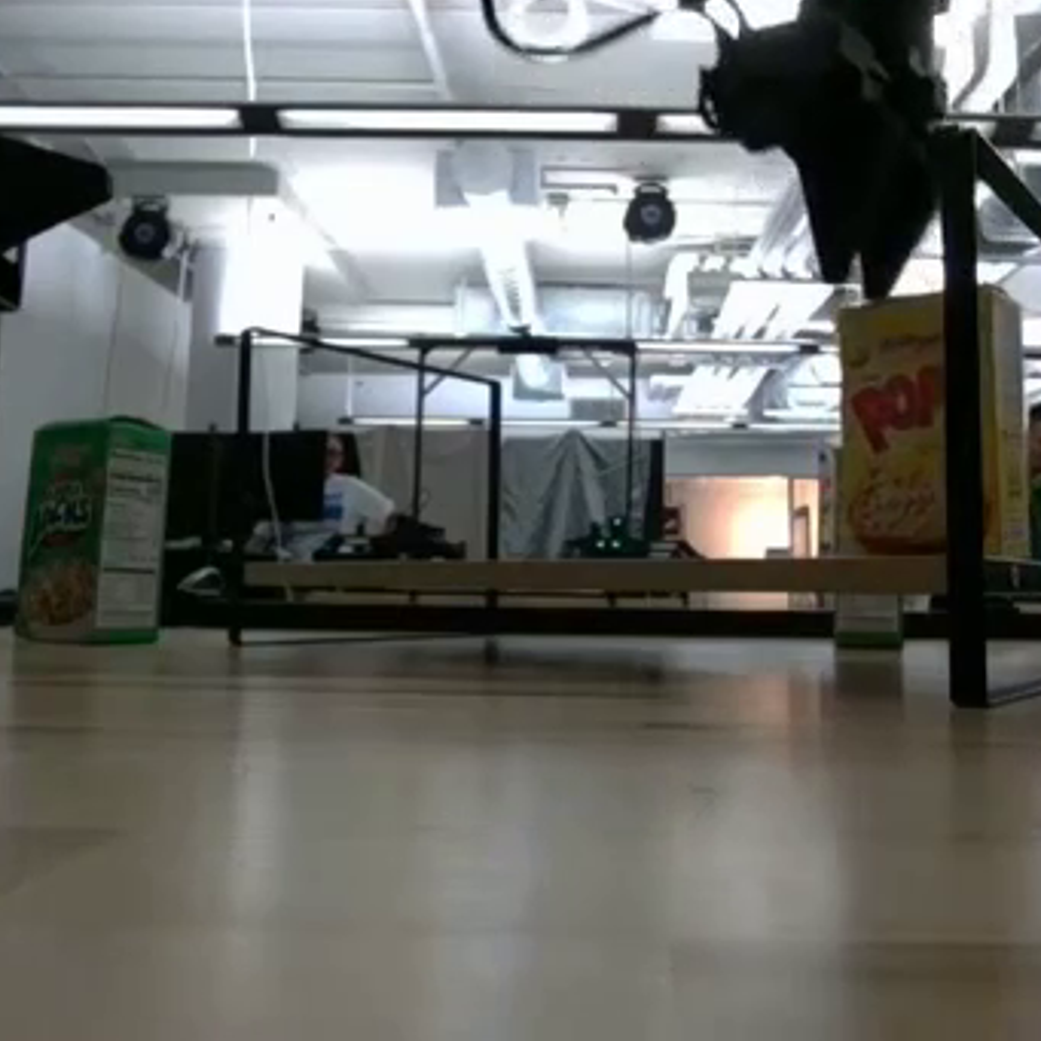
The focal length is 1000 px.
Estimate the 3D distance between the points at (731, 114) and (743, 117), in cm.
1.0
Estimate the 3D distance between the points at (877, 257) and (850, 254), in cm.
4.8
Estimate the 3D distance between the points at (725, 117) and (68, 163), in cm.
30.3
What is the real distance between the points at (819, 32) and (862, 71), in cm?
2.5
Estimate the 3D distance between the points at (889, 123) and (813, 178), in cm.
4.1
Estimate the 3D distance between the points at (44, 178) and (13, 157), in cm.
1.3
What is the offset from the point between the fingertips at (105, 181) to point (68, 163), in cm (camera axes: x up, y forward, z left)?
0.5, -0.7, 1.1
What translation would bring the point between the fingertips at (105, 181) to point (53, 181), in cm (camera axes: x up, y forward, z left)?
-0.3, -1.0, 1.5
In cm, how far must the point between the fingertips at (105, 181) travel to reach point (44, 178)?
2.1
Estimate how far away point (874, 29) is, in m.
0.455
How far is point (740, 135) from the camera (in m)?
0.529
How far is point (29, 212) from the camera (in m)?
0.387
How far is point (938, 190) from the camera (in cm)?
49.4
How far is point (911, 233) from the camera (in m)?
0.491
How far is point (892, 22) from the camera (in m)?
0.454
